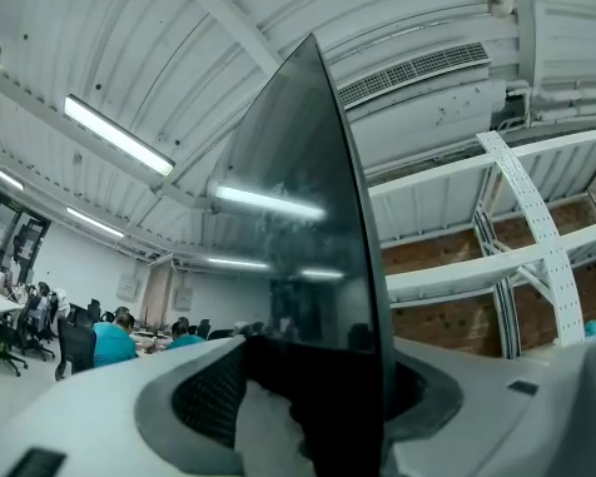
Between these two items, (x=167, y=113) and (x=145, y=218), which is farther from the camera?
(x=145, y=218)

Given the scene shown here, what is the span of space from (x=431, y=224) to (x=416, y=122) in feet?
2.375

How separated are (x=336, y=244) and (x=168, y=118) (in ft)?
6.782

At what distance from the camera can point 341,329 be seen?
7.8 cm

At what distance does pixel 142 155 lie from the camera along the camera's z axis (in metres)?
1.284

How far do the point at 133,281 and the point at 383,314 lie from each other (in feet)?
17.258

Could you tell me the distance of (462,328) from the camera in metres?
0.809

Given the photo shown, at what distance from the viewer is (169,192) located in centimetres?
209.9

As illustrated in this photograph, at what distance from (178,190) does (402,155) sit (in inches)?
100.84

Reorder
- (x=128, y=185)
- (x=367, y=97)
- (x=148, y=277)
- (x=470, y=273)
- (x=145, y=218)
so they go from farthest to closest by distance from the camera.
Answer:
(x=148, y=277)
(x=145, y=218)
(x=128, y=185)
(x=367, y=97)
(x=470, y=273)

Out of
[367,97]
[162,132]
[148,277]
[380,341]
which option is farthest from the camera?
[148,277]

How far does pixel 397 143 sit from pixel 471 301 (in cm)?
117.9

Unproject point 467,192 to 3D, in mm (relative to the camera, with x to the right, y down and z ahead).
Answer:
(828, -230, 728)

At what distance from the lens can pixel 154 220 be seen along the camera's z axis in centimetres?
301.2

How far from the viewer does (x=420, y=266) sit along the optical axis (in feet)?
3.585

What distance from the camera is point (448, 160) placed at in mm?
1177

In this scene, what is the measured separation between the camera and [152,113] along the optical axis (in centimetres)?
128.4

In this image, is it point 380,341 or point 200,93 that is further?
point 200,93

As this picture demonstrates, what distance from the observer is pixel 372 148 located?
4.309ft

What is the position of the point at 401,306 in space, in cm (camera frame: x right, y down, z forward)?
(63.0, 41.2, 103.0)

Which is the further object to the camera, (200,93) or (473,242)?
(200,93)

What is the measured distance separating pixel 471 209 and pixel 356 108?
961mm

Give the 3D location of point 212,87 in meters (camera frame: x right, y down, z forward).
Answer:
(-0.665, -1.182, 1.169)
